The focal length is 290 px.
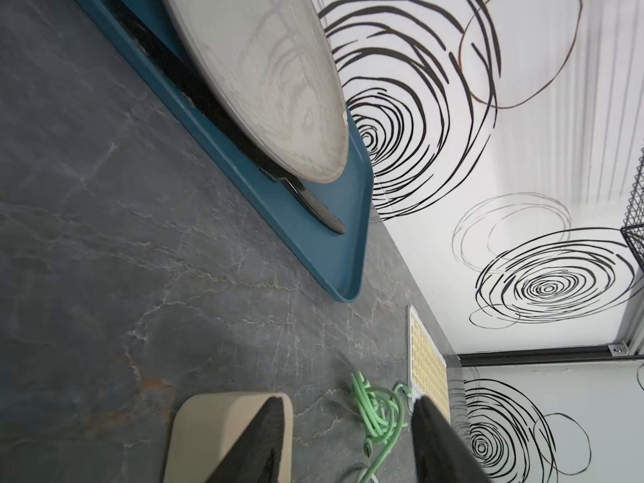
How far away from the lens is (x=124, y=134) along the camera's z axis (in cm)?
13.5

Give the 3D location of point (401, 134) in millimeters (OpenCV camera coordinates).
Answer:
(109, -136, 379)

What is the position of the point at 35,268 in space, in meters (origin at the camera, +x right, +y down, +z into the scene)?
(-0.092, 0.008, 0.103)

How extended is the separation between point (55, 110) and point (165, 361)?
0.100m

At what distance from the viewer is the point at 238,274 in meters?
0.173

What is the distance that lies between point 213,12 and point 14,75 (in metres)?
0.113

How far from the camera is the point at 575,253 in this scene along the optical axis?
0.476 m

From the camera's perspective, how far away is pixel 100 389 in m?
0.109

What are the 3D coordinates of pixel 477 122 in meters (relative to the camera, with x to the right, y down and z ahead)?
(0.203, -0.144, 0.351)

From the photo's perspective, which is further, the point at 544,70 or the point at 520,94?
the point at 520,94

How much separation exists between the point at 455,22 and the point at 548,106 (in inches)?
6.01

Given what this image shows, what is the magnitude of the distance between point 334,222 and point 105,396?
19.6cm

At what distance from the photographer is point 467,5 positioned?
0.272 meters

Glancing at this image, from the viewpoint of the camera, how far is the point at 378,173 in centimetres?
42.5

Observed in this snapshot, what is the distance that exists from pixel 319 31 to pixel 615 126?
0.372m

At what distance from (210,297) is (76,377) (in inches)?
2.26

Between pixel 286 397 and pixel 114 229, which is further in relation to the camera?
pixel 286 397

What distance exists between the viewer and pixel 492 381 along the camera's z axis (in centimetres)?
78.3

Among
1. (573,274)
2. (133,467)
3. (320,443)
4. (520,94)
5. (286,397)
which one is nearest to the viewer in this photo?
(133,467)

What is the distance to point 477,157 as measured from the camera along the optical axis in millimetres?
385

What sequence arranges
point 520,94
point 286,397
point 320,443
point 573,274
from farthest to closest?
1. point 573,274
2. point 520,94
3. point 320,443
4. point 286,397

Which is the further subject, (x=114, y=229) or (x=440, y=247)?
(x=440, y=247)

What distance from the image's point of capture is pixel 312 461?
19.3 centimetres
